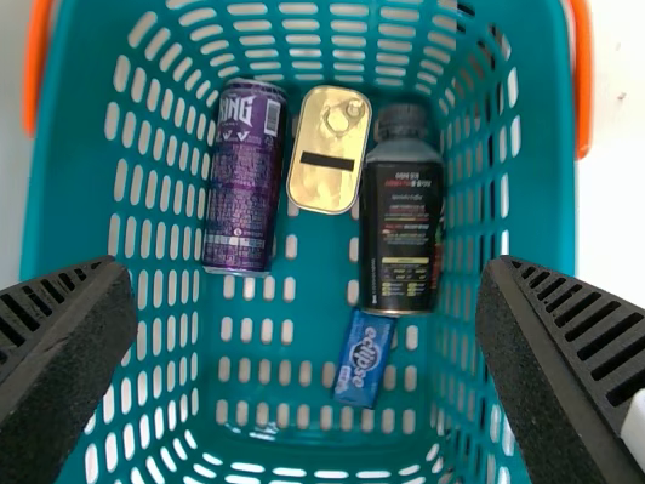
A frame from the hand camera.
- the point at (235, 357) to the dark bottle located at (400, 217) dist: 7.7 inches.
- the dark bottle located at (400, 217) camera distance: 13.9 inches.
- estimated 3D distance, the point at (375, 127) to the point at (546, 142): 7.0 inches.
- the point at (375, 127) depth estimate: 15.3 inches.
